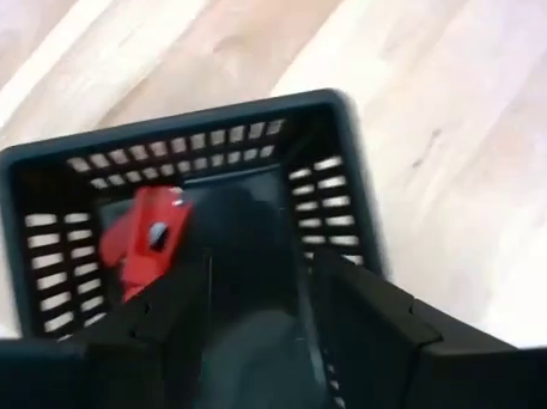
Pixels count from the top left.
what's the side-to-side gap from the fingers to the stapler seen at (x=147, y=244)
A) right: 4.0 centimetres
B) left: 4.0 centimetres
B

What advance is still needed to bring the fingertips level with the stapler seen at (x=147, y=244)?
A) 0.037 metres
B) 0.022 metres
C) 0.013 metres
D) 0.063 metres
A

